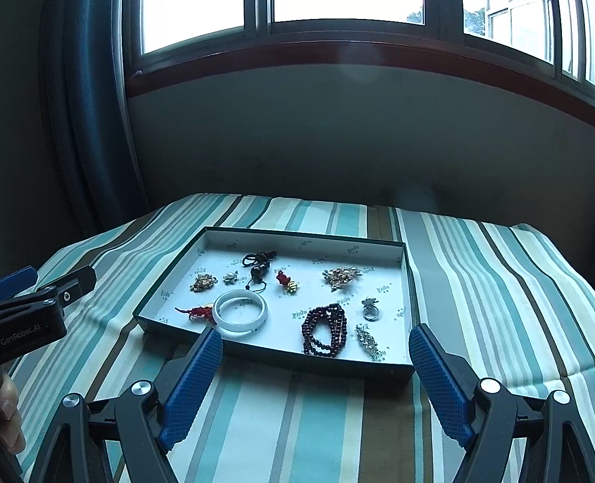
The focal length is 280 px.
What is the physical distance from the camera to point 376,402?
0.747 feet

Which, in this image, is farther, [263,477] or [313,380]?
[313,380]

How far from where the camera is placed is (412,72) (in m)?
0.603

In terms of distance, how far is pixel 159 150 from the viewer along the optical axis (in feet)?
2.955

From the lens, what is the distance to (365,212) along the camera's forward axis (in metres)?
0.577

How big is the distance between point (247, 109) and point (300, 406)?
79.1 centimetres

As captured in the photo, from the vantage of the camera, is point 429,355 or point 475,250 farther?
point 475,250

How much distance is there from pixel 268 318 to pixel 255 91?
2.229 ft

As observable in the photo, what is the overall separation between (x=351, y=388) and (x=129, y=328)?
0.296m

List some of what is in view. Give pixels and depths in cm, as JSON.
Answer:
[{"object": "striped tabletop", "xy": [493, 280], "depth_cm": 35.4}]

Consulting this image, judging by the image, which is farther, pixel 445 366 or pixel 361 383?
pixel 361 383

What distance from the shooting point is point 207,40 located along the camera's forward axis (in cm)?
72.6

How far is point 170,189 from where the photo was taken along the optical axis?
3.218 ft

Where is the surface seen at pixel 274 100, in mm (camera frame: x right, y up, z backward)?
(-72, 413, -737)

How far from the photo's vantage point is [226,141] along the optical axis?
2.743 feet

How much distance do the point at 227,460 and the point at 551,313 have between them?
46.9 centimetres

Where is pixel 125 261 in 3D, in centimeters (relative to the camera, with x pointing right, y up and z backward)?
(-32.4, -3.3, -44.8)

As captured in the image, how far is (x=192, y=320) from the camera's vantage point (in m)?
0.329
